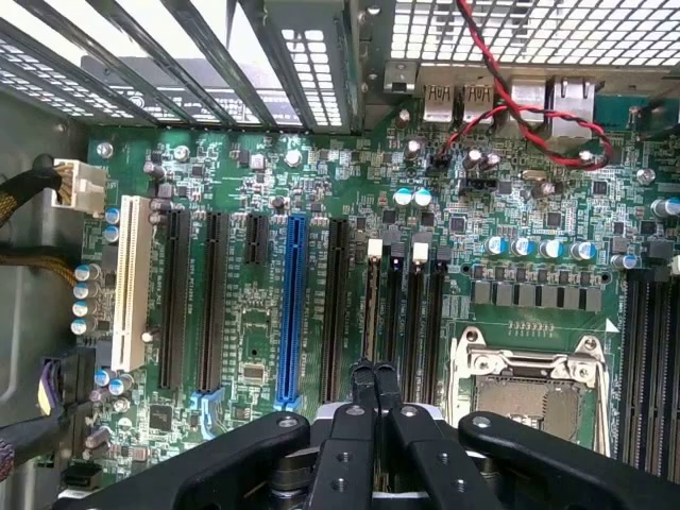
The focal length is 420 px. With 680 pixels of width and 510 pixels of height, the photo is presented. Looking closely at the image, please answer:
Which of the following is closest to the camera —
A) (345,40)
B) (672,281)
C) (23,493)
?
(345,40)

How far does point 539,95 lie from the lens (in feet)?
0.573

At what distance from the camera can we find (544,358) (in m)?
0.199

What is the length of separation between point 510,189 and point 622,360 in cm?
9.8

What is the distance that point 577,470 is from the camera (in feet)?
0.267

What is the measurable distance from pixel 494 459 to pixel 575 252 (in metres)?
0.134

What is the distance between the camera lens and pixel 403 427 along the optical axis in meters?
0.104

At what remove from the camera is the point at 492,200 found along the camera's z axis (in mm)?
203

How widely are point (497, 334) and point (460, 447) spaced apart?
124 millimetres

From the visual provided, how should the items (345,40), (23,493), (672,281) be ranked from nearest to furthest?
(345,40), (672,281), (23,493)

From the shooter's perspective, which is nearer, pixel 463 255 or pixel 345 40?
pixel 345 40

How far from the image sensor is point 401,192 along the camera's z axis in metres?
0.198

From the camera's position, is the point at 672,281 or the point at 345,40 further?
the point at 672,281

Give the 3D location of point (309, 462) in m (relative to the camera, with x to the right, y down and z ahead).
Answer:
(-0.007, 0.049, 0.099)

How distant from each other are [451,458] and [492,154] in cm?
14.7

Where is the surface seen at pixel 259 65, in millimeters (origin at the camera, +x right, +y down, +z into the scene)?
(-27, -66, 141)

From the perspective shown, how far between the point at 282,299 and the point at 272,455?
0.120 metres

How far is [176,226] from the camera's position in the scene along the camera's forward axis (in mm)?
204

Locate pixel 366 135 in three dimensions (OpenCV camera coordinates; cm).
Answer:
(1.3, -6.2, 20.9)

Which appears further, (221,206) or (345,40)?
(221,206)

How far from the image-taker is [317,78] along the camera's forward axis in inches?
5.69

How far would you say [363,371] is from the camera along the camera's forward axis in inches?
5.79

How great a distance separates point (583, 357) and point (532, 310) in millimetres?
31
